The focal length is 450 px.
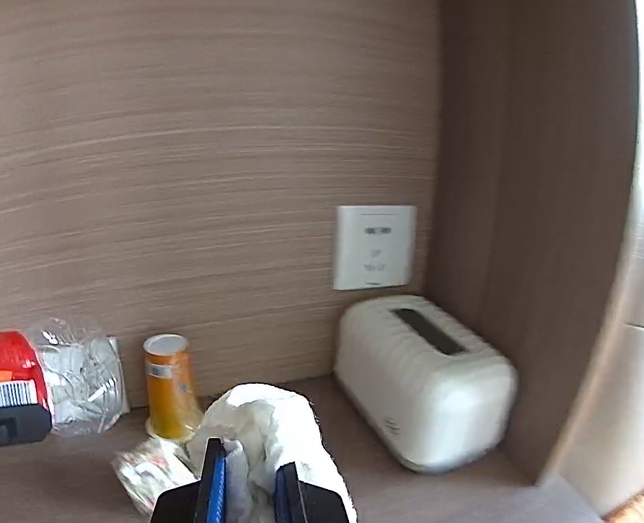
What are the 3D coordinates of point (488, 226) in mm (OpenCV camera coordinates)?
(154, -37, 391)

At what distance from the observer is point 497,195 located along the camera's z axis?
1.234 ft

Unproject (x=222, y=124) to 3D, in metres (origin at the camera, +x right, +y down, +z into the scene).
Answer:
(-0.079, -0.117, 0.353)

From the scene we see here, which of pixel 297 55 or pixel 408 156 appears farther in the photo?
pixel 408 156

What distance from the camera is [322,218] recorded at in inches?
16.45

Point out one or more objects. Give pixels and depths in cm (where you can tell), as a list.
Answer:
- crumpled white tissue (272,444)
- orange cup (170,394): 34.6 cm
- white ribbed box (423,394): 32.5 cm

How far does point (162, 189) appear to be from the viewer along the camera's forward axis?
1.147 ft

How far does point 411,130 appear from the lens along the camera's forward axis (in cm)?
42.7

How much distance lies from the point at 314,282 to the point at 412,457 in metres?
0.190

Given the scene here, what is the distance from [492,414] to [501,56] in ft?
1.009

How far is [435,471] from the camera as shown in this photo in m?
0.338

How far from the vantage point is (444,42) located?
1.320ft

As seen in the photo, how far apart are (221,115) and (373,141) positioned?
0.476 ft

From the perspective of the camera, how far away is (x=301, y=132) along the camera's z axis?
0.383 metres

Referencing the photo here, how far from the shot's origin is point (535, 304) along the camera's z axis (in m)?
0.344

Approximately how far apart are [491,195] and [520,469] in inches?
9.78

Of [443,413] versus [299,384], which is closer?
[443,413]

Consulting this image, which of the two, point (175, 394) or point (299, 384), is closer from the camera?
point (175, 394)
